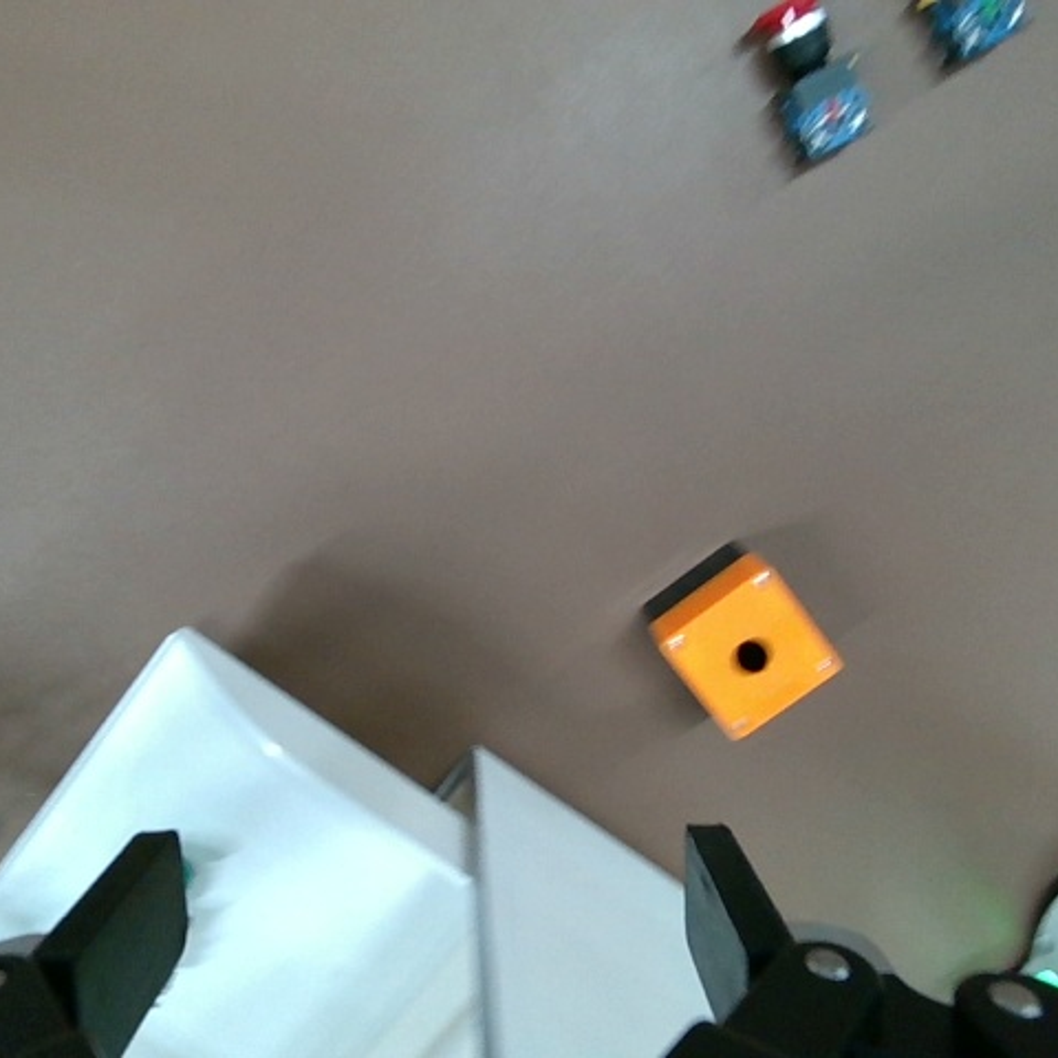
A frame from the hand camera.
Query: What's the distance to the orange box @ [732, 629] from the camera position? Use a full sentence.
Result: From where the picture was taken, the orange box @ [732, 629] is about 47.3 cm away.
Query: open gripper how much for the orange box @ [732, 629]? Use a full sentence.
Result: The real-world width of the orange box @ [732, 629] is close to 7.7 cm.
